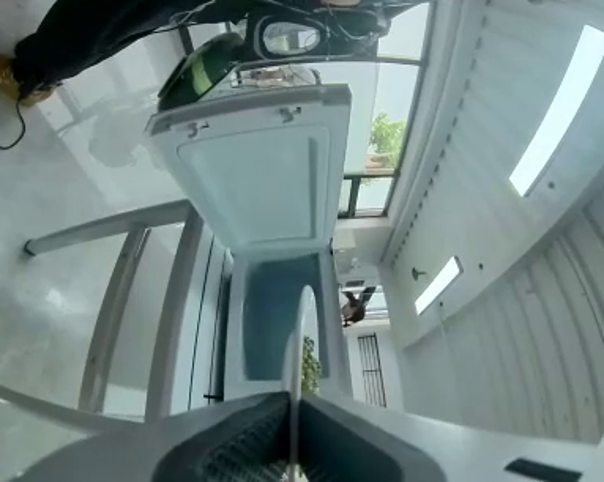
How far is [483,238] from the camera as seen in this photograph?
1.808 metres

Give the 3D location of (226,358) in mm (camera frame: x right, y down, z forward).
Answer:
(-131, 201, 365)

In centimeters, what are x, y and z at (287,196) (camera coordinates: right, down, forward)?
(-2.0, -6.3, 33.3)

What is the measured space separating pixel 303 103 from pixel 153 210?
0.433 metres

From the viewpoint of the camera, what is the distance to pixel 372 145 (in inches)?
104.62

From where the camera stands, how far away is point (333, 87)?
0.219 meters

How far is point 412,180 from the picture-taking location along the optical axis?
2.751 m

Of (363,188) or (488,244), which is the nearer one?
(488,244)

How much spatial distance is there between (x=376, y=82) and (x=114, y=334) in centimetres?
270.4

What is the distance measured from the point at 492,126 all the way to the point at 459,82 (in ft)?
1.835

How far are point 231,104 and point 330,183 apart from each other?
0.152 m

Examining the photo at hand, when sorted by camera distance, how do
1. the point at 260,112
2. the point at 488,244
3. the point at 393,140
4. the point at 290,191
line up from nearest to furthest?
the point at 260,112
the point at 290,191
the point at 488,244
the point at 393,140

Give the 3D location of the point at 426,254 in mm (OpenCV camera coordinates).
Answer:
(1573, 139, 2823)

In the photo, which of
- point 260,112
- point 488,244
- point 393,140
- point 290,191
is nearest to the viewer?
point 260,112

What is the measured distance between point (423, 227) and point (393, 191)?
0.634 meters

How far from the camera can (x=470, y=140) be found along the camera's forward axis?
1901 mm

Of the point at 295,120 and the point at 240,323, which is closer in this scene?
the point at 295,120

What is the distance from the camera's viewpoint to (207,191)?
0.309m

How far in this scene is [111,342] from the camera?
32.8cm

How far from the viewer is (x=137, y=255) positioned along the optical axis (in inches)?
17.88

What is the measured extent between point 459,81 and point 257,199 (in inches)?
99.68

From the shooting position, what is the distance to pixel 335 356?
1.125 ft

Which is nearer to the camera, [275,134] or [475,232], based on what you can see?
[275,134]
